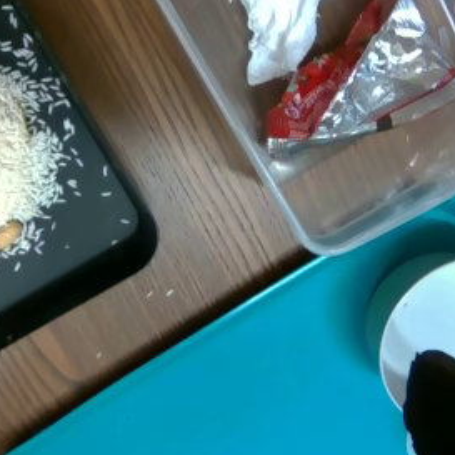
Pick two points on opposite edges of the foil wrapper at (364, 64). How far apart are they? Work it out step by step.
True span ~ 10.6 cm
Edges: (271, 111), (429, 32)
Apparent span = sqrt((429 - 271)**2 + (111 - 32)**2) = 177 px
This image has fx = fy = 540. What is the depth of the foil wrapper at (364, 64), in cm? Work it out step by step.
Depth = focal length * true span / apparent span = 540 * 10.6 / 177 = 32.3 cm
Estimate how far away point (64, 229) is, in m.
0.355
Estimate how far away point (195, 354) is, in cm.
37.9
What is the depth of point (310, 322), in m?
0.380
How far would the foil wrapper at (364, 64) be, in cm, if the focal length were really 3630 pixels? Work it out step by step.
Depth = focal length * true span / apparent span = 3630 * 10.6 / 177 = 217.4 cm
